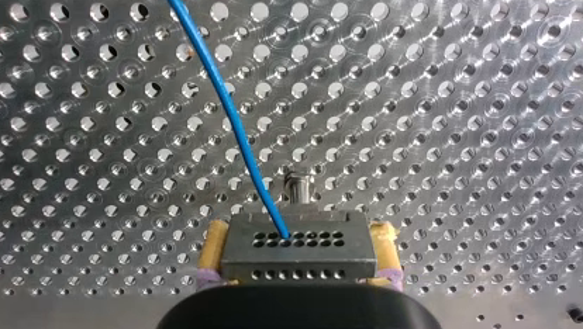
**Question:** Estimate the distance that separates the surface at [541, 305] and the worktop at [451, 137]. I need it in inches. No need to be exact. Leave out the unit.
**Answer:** 6

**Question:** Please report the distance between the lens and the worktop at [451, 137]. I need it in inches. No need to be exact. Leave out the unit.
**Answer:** 10

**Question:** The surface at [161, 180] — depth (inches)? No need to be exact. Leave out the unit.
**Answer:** 10

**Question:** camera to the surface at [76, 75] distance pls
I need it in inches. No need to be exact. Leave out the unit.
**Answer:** 9

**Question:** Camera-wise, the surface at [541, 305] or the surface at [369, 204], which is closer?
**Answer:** surface at [369, 204]

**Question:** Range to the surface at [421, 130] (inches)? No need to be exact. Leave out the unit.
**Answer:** 10

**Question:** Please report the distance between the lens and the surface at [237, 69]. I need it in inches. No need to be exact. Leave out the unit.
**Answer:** 9

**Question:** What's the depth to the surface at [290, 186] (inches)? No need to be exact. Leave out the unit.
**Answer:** 10

